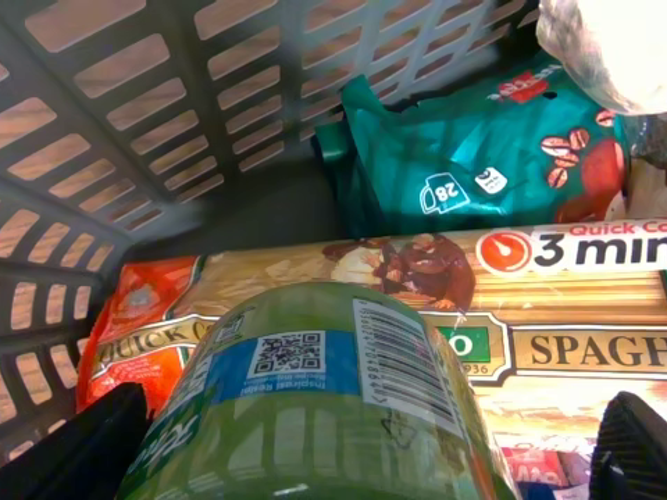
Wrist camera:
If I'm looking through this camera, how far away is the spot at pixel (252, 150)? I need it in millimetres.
215mm.

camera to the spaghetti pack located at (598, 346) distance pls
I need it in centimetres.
15.5cm.

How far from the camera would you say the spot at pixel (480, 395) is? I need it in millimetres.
160mm.

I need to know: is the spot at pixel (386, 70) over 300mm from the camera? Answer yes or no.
No.

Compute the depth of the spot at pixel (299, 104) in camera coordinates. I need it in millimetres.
196mm.

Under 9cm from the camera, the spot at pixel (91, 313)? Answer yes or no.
No.

